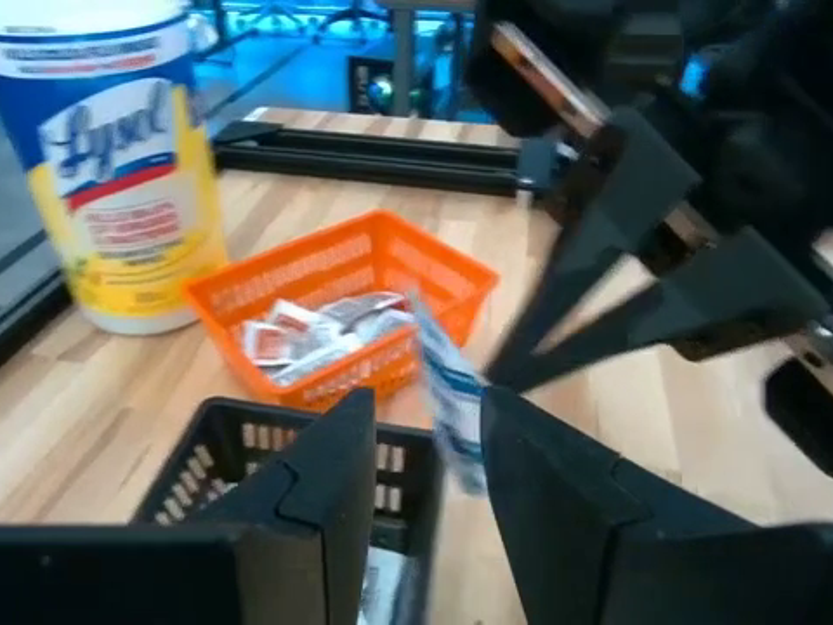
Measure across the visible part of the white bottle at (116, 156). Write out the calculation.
Actual size ≈ 10.1 cm
Edge pixels: (27, 172), (206, 141)
Size in pixels = √((206 - 27)² + (172 - 141)²) = 182 px
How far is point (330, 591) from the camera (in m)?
0.062
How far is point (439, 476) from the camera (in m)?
0.226
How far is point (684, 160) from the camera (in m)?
0.149
